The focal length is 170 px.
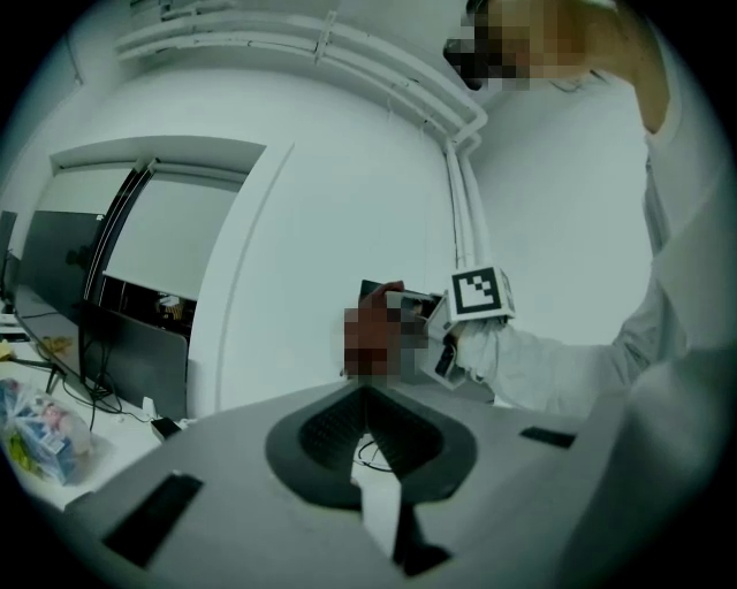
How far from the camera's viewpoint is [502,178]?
102.1cm

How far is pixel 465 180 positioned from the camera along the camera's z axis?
1171 millimetres

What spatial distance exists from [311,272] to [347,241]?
19.0cm

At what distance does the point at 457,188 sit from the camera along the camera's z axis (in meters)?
0.996

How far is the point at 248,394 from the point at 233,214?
579 mm

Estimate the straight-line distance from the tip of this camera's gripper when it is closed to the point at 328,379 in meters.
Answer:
0.510

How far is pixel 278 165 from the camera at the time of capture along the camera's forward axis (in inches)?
21.72

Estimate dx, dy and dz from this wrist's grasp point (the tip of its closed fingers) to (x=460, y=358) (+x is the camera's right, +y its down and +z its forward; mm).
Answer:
(110, 28, 89)

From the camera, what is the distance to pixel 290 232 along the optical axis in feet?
1.863

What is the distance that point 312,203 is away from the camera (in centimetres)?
62.0

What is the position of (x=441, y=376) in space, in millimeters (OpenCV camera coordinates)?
(99, 110, 209)

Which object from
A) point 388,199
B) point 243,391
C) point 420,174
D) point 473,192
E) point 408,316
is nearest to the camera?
point 408,316

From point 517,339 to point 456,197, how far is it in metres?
1.160

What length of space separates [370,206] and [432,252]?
0.393 m

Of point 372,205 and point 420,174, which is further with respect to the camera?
point 420,174

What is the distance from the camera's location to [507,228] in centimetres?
96.6

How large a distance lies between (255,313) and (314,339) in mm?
208

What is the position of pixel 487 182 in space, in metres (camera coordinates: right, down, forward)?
(1.014, -0.950, 1.140)

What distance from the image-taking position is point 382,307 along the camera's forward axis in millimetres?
295

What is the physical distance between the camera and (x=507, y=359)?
15.8 cm

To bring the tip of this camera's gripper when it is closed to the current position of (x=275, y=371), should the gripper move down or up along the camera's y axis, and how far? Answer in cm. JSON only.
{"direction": "down", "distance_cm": 18.5}

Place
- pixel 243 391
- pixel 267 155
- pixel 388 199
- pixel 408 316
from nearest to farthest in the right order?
pixel 408 316 → pixel 243 391 → pixel 267 155 → pixel 388 199

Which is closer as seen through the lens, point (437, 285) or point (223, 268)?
point (223, 268)

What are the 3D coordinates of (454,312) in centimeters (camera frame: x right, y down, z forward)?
(10.2, 2.1, 19.0)

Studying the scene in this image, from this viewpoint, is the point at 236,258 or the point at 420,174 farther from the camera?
the point at 420,174

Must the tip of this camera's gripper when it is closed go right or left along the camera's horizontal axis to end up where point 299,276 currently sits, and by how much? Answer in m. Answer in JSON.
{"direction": "left", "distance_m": 0.235}

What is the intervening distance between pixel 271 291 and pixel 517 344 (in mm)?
600
